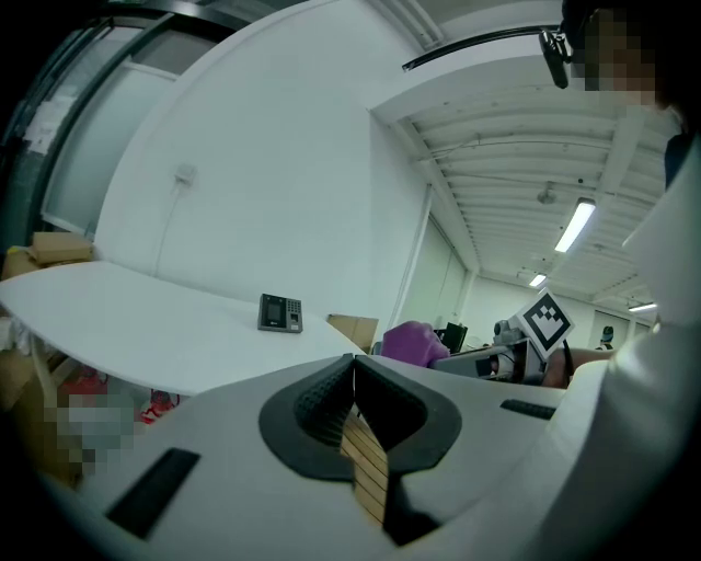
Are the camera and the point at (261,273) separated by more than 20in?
Yes
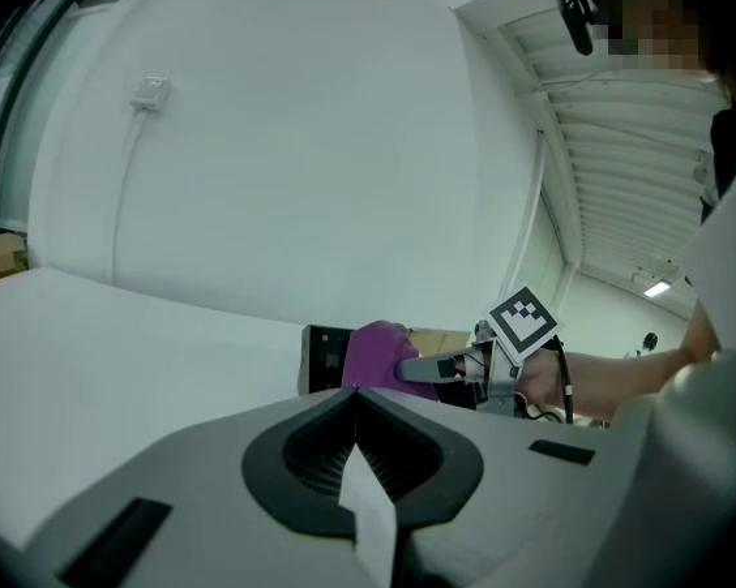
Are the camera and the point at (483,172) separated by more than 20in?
Yes
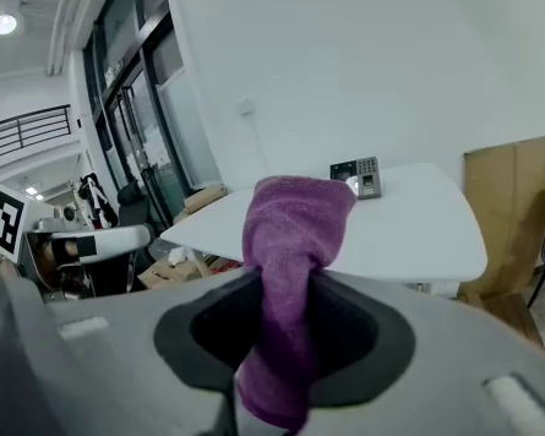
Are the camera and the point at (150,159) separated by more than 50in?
Yes
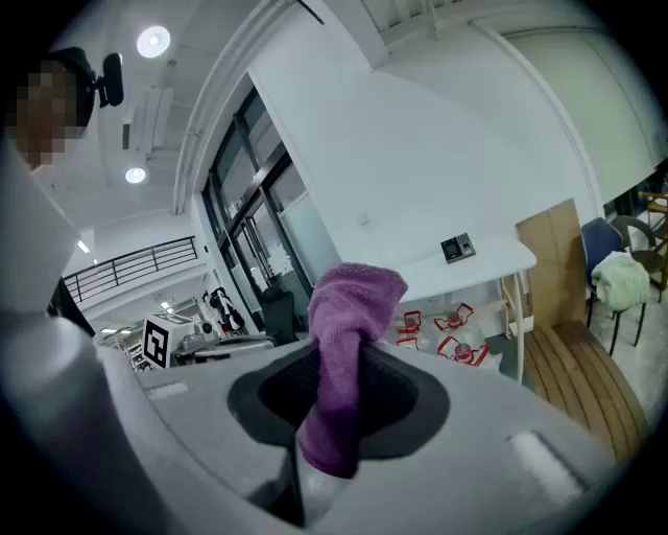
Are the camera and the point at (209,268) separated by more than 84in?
Yes
